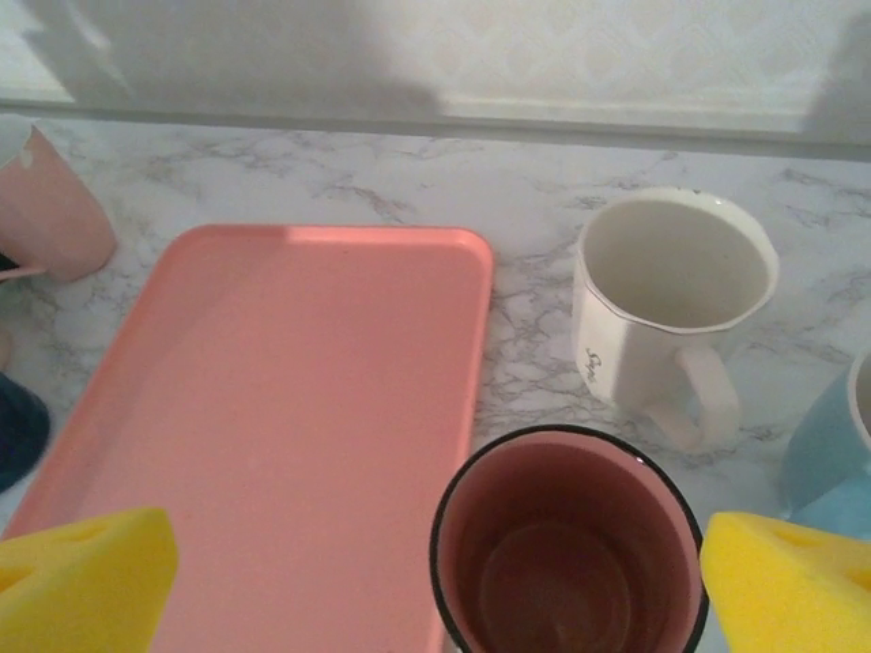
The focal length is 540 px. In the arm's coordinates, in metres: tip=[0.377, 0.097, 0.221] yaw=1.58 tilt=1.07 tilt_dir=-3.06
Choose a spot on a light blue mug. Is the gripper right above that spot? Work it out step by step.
Light blue mug: pixel (826, 461)
Going straight down, the gripper lands: below the picture
Error right in the picture ≈ 0.138 m
Error up in the picture ≈ 0.057 m
Picture right, in the arm's axes = (cos(yaw), sin(yaw)) = (cos(1.58), sin(1.58)) = (-0.009, 1.000)
Picture up, in the arm's axes = (-sin(yaw), cos(yaw)) = (-1.000, -0.009)
Move = error right × picture right + error up × picture up = 0.138 × (-0.009, 1.000) + 0.057 × (-1.000, -0.009) = (-0.058, 0.137) m
Target = tip + move = (0.377, 0.097) + (-0.058, 0.137) = (0.319, 0.234) m
Length of the move = √((-0.058)² + 0.137²) = 0.149 m
Lined up (within 0.02 m)? 0.149 ≥ 0.02, so no
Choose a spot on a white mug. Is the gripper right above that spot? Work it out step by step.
White mug: pixel (675, 265)
Going straight down, the gripper lands: below the picture
Error right in the picture ≈ 0.104 m
Error up in the picture ≈ 0.161 m
Picture right, in the arm's axes = (cos(yaw), sin(yaw)) = (cos(1.58), sin(1.58)) = (-0.009, 1.000)
Picture up, in the arm's axes = (-sin(yaw), cos(yaw)) = (-1.000, -0.009)
Move = error right × picture right + error up × picture up = 0.104 × (-0.009, 1.000) + 0.161 × (-1.000, -0.009) = (-0.162, 0.103) m
Target = tip + move = (0.377, 0.097) + (-0.162, 0.103) = (0.215, 0.200) m
Length of the move = √((-0.162)² + 0.103²) = 0.192 m
Lined up (within 0.02 m)? 0.192 ≥ 0.02, so no
